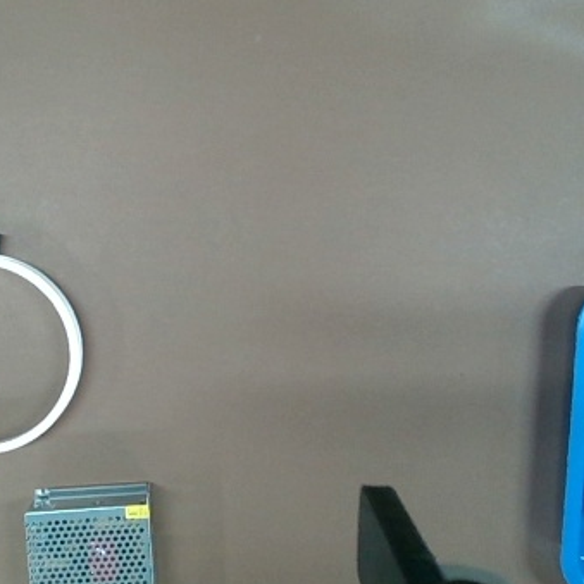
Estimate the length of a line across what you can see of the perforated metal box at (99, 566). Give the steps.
Actual span: about 9.8 cm
Edges: (29, 571), (153, 563)
Apparent span = sqrt((153 - 29)^2 + (571 - 563)^2) = 124 px
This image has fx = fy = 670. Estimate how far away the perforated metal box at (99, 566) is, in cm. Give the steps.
Distance = focal length * actual span / apparent span = 670 * 9.8 / 124 = 53.0 cm
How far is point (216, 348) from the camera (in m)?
0.566
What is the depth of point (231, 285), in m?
0.566
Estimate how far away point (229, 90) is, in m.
0.566
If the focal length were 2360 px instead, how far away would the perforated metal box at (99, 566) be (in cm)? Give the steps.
Distance = focal length * actual span / apparent span = 2360 * 9.8 / 124 = 186.5 cm
